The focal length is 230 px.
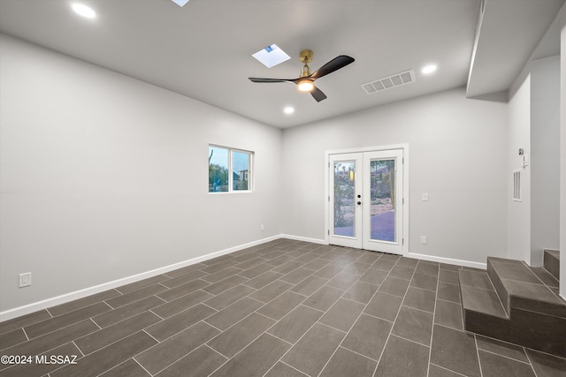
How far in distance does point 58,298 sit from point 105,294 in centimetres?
42

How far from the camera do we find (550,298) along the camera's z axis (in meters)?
1.78

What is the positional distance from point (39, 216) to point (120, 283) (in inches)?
47.6

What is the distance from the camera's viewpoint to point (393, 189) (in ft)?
13.8

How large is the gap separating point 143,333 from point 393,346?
2.13 m

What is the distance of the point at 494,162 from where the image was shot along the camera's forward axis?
336 centimetres

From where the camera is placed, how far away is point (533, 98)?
2.47 metres

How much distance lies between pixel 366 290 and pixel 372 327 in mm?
780

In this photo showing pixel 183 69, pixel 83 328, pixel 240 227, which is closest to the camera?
pixel 83 328

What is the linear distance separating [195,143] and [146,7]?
7.07 feet

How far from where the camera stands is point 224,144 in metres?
4.44

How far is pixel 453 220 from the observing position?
364cm

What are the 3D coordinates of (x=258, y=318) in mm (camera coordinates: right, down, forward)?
(-240, 1284, 2223)

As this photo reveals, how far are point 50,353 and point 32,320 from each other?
2.64ft

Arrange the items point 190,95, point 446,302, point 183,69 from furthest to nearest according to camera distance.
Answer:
point 190,95
point 183,69
point 446,302

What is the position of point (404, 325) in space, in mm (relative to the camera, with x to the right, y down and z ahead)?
(1132, 1276, 2094)

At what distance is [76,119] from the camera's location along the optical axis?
2.66 meters

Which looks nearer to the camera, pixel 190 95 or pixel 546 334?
pixel 546 334

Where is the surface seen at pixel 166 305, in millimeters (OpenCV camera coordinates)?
(-1290, 1295, 2496)

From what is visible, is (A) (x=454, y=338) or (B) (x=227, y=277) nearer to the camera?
(A) (x=454, y=338)

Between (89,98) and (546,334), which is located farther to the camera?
(89,98)

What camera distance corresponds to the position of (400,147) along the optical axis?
163 inches

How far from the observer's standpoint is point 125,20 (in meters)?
2.10
